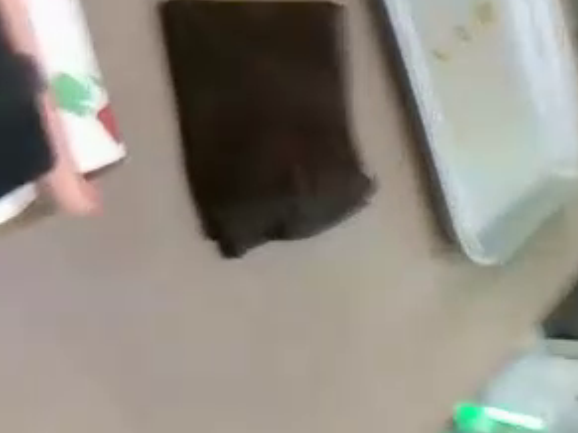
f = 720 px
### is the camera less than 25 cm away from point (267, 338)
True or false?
false

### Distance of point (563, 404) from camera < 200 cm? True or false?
true

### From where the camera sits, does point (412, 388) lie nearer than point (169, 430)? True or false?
false

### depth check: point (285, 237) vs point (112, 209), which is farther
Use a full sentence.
Seen from the camera, of point (285, 237) and point (112, 209) the further one is point (285, 237).

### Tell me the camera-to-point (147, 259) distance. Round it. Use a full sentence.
Point (147, 259) appears at a camera distance of 42 cm.

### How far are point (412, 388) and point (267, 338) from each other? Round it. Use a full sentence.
The distance of point (412, 388) from point (267, 338) is about 17 cm.

